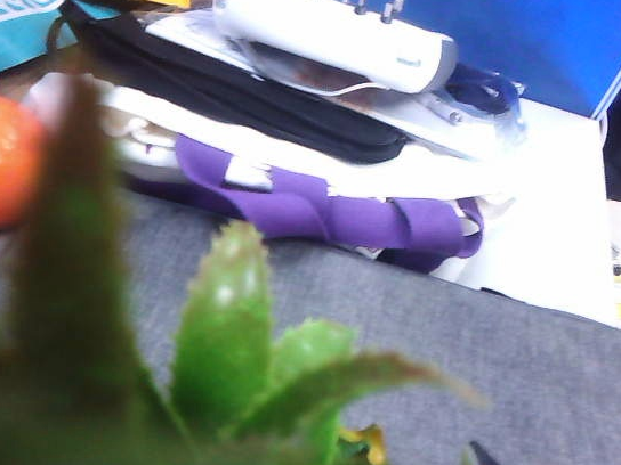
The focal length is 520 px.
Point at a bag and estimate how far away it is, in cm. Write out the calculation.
Pixel: (137, 59)
Endpoints: (72, 29), (398, 154)
Apparent size = √((398 − 72)² + (154 − 29)²) = 349 px
True size ≈ 25.0 cm
Depth = focal length × true size ÷ apparent size = 520 × 25.0 ÷ 349 = 37.2 cm
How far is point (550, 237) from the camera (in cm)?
40.3
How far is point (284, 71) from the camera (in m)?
0.380
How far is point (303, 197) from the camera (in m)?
0.282
